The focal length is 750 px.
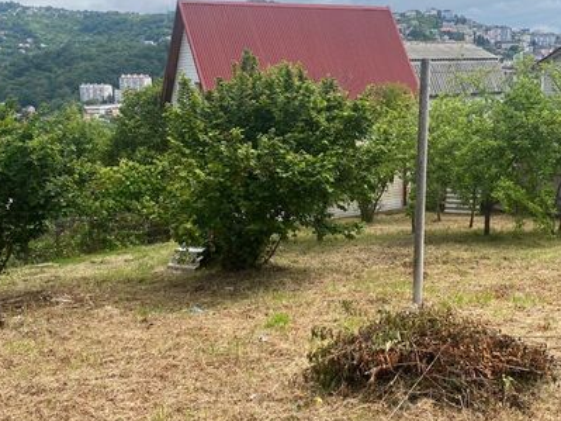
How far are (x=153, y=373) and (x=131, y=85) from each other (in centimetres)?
4164

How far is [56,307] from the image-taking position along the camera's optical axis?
9.01 metres

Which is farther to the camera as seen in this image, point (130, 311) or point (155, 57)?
point (155, 57)

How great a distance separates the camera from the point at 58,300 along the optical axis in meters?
9.48

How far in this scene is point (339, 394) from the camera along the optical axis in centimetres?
493

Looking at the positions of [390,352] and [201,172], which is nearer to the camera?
[390,352]

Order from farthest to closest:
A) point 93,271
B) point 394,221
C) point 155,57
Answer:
point 155,57 > point 394,221 > point 93,271

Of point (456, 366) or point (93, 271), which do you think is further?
point (93, 271)

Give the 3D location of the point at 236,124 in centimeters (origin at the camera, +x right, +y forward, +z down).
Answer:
(-59, 1021, -117)

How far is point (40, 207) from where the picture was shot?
9.29 meters

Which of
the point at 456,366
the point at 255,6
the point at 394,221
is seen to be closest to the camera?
the point at 456,366

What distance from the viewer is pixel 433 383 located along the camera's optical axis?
15.7 ft

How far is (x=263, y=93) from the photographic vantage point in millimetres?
10303

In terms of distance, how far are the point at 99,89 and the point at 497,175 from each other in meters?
43.0

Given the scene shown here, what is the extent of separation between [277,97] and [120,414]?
19.7 ft

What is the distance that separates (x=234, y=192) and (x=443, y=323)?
4558 millimetres

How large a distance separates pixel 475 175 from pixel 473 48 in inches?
1696

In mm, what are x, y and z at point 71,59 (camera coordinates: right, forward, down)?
(-14408, 52789, -10408)

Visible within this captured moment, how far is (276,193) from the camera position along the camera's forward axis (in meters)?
9.32

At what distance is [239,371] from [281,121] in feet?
16.5

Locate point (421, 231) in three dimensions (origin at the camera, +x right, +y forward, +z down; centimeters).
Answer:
(128, 674, 19)

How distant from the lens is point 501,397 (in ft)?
15.2

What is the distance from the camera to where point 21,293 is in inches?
411
